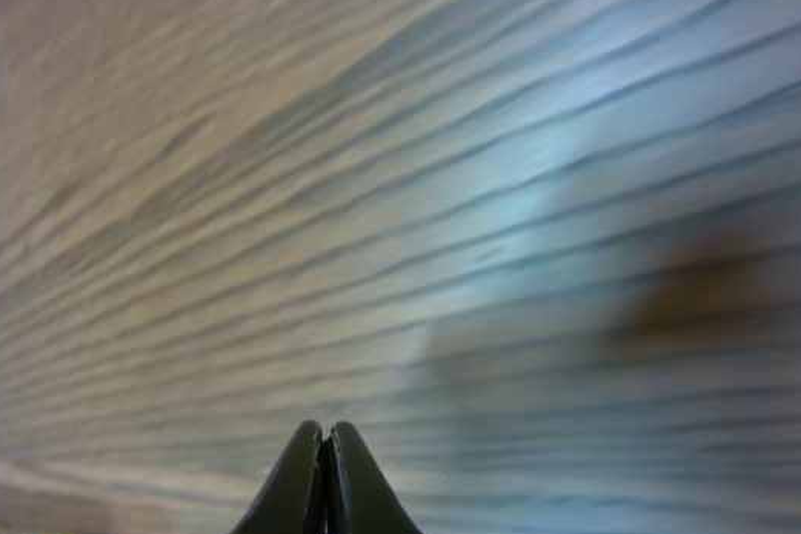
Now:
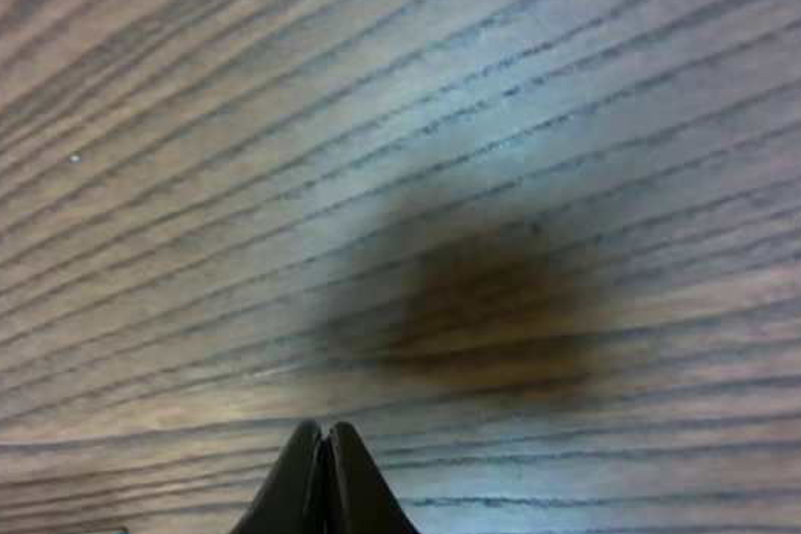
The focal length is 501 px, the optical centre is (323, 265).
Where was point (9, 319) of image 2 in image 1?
[55, 393]
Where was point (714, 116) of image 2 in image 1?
[448, 361]
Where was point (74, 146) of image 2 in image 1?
[87, 292]
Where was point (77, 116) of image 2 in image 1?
[88, 273]
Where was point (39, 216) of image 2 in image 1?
[69, 332]
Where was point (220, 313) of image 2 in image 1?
[164, 420]
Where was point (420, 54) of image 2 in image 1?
[273, 277]
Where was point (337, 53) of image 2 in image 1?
[227, 265]
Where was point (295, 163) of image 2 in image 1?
[204, 334]
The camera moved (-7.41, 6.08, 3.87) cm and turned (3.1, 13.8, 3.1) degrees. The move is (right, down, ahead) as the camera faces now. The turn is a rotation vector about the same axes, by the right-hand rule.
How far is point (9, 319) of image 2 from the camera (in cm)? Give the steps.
Same point in image 1: (55, 393)
Lens distortion: small
Corrected for the turn = (55, 393) rotated by (-3.1, -13.8, -3.1) degrees = (-124, 470)
Shift in y = 470 − 319 = 151 px
Pixels from centre = 470 − 265 = 205 px
Depth = (focal length × move down − pixels from centre × move ahead) / shift = (501 × 6.08 − 205 × 3.87) / 151 = (3046.08 − 793.35) / 151 = 2252.73 / 151 = 14.9 cm
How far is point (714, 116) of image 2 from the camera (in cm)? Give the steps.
Same point in image 1: (448, 361)
Lens distortion: small
Corrected for the turn = (448, 361) rotated by (-3.1, -13.8, -3.1) degrees = (331, 382)
Shift in x = 331 − 714 = -383 px
Pixels from centre = 331 − 323 = 8 px
Depth = (focal length × move right − pixels from centre × move ahead) / shift = (501 × (-7.41) − 8 × 3.87) / (-383) = (-3712.41 − 30.96) / (-383) = -3743.37 / (-383) = 9.8 cm
